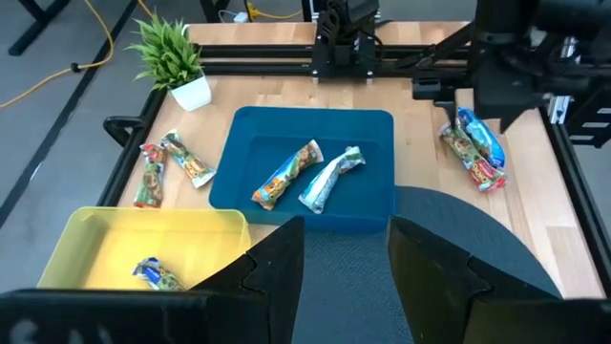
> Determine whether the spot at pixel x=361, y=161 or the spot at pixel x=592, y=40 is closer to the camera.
The spot at pixel x=592, y=40
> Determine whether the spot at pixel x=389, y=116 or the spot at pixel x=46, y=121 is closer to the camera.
The spot at pixel x=389, y=116
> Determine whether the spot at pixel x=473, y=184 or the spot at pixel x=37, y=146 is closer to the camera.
The spot at pixel x=473, y=184
